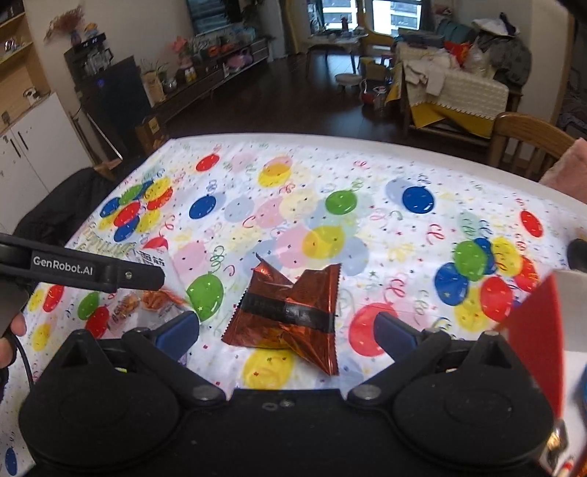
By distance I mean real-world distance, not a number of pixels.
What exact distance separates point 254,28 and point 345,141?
4.12m

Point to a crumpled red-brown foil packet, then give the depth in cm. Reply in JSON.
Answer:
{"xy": [290, 312], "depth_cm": 18.9}

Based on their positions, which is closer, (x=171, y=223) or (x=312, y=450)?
(x=312, y=450)

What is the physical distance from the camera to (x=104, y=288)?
0.14 meters

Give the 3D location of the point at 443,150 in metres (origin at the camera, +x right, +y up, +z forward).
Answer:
(1.041, 0.670, 1.544)

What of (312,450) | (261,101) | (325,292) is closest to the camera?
(312,450)

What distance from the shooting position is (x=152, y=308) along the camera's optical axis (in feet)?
0.70

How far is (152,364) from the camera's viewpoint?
65mm

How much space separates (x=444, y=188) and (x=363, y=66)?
3244 mm

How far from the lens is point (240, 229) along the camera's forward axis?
0.32 meters

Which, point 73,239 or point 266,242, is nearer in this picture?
point 266,242

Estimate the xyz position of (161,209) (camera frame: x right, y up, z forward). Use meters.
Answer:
(-0.184, 0.059, 0.366)

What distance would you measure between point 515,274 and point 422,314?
0.440 feet

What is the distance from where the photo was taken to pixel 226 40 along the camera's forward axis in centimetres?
280.9

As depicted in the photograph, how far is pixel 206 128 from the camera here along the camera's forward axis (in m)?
2.18

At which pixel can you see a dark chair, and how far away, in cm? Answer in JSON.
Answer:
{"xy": [66, 205], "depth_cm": 44.9}

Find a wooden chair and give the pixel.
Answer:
(531, 130)

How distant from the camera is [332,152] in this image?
1.286 feet

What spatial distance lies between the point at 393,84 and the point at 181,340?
2.05 m

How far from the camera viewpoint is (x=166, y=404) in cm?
4.8
